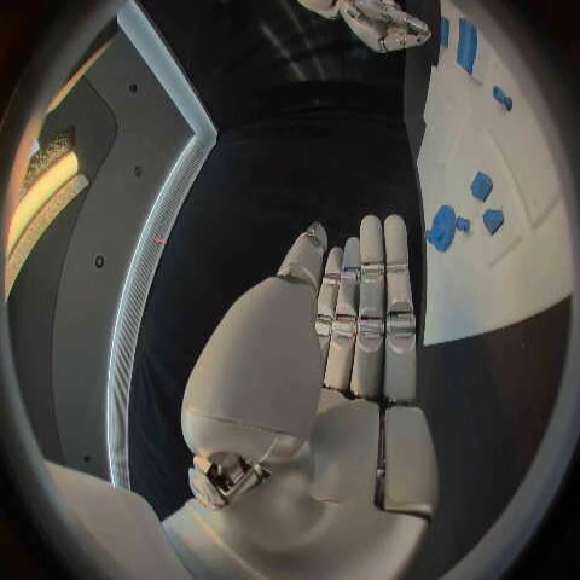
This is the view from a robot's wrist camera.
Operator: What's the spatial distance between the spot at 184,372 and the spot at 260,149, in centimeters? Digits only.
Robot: 127.0
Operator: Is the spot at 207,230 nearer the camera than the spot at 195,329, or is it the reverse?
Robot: spot at 195,329
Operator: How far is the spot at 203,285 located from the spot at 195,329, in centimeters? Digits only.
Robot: 19.9
